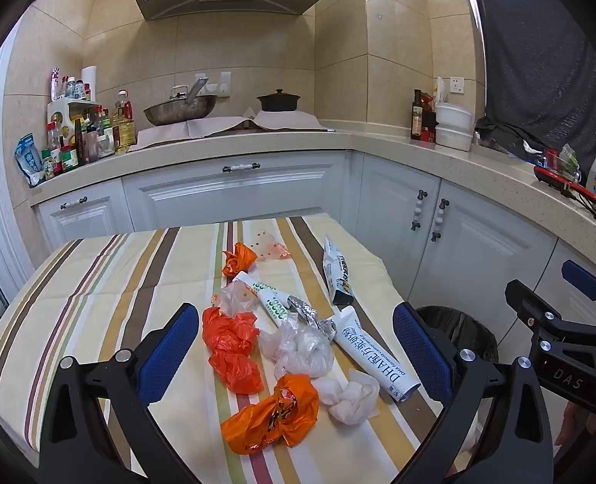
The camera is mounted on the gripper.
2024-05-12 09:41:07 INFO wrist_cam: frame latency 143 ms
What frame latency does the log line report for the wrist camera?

The log line reports a frame latency of 143 ms.

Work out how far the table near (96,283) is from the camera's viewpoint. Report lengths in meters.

0.30 metres

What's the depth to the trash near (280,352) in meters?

0.21 metres

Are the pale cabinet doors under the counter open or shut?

Shut

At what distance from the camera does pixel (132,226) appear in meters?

0.64 metres

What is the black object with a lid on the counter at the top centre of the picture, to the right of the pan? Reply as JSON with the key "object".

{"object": "cooking pot"}

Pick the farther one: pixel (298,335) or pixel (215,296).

Pixel (215,296)

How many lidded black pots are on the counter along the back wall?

One

